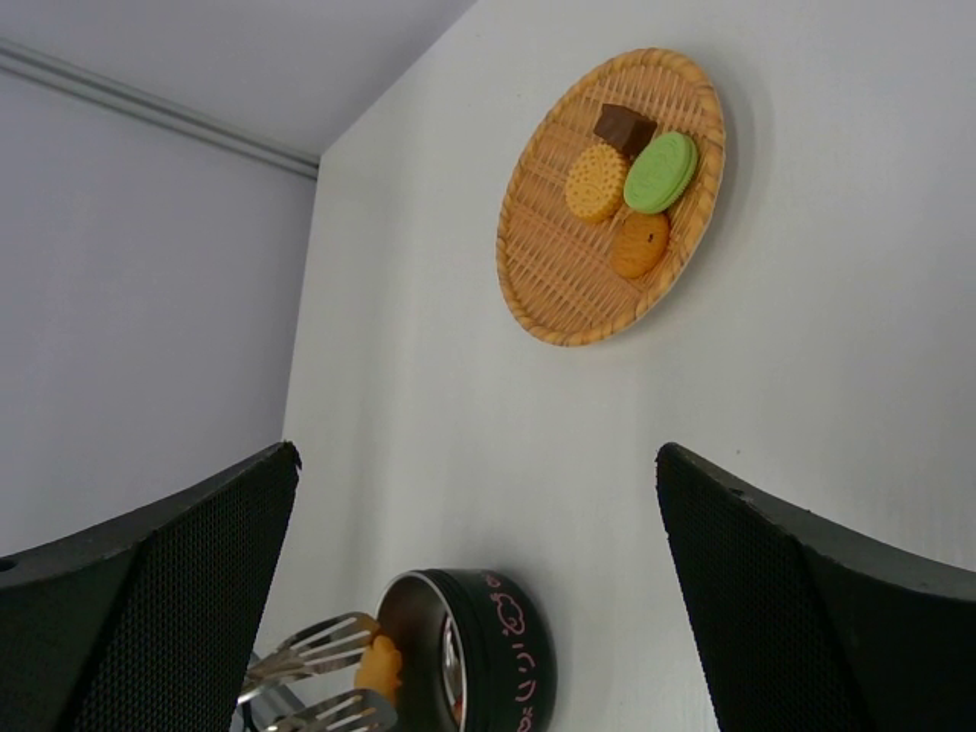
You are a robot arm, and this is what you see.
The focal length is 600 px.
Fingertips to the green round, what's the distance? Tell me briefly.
Distance is 8.9 in.
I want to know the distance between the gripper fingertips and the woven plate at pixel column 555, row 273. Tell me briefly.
About 10.1 in from the woven plate.
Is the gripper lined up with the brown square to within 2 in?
No
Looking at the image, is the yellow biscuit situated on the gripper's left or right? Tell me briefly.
Right, that's it.
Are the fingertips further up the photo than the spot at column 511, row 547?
Yes.
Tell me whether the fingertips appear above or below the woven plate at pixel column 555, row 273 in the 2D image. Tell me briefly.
In the 2D image, the fingertips are below the woven plate at pixel column 555, row 273.
